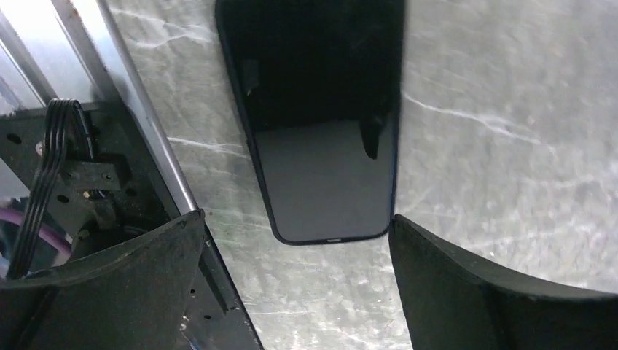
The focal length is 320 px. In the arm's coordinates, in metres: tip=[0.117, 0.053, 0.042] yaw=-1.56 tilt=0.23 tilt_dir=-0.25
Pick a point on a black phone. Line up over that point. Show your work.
Black phone: pixel (312, 50)
Where the gripper would land: (294, 175)
Offset right in the image: about 0.009 m
Offset up in the image: about 0.066 m
Image right, in the arm's axes = (cos(yaw), sin(yaw)) = (cos(-1.56), sin(-1.56)) = (0.011, -1.000)
Image up, in the arm's axes = (-sin(yaw), cos(yaw)) = (1.000, 0.011)
Move = offset right * image right + offset up * image up = 0.009 * (0.011, -1.000) + 0.066 * (1.000, 0.011) = (0.066, -0.008) m
New position = tip + move = (0.117, 0.053) + (0.066, -0.008) = (0.183, 0.045) m
Distance to move = sqrt(0.066^2 + (-0.008)^2) = 0.066 m
Lined up before the move (within 0.02 m)? 0.066 >= 0.02, so no
